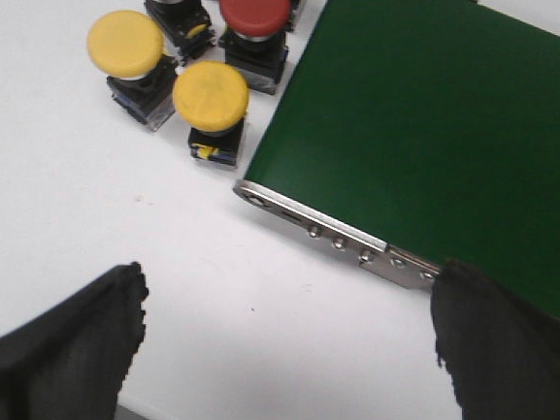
The depth offset of the point at (92, 188) relative to the point at (106, 401) is 20.7 centimeters.
The depth at the point at (19, 203) is 29.8 centimeters.
Checking the point at (451, 240) against the point at (230, 180), the one with less depth is the point at (451, 240).
The direct distance between the point at (19, 203) and the point at (106, 300) works out to 23.9 centimeters.
